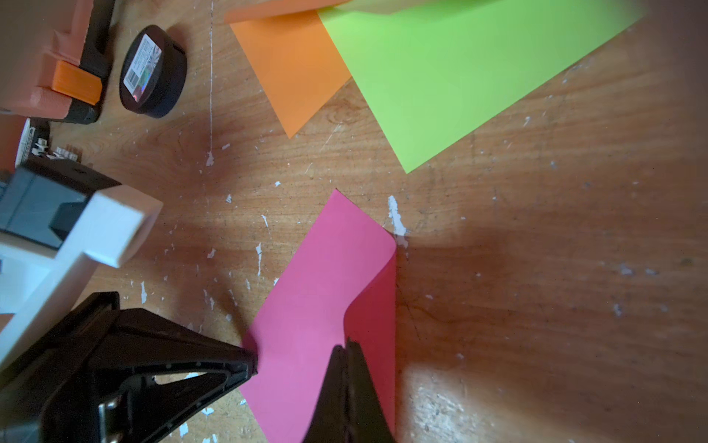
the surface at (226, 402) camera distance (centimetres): 17.6
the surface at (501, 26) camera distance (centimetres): 12.6
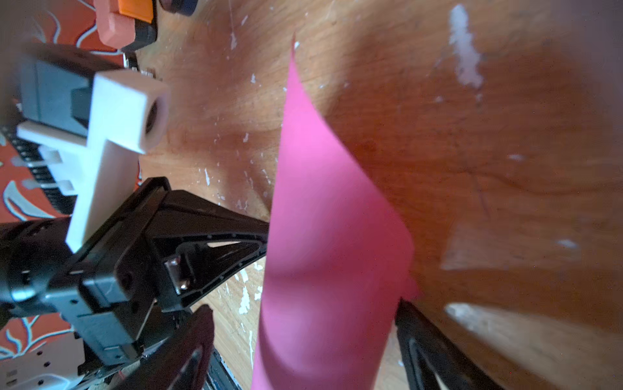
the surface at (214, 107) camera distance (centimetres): 22.6
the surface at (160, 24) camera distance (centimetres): 32.5
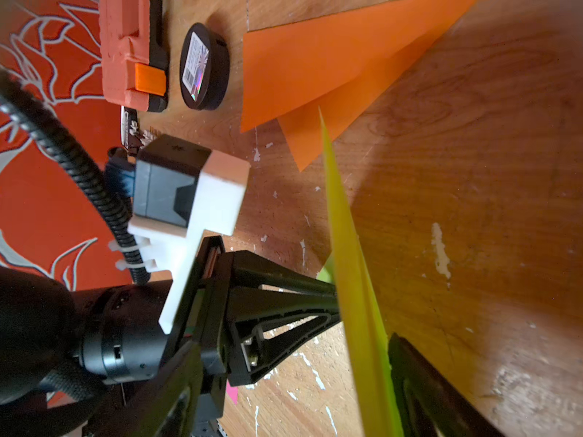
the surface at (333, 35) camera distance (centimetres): 17.0
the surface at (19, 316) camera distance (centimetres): 12.4
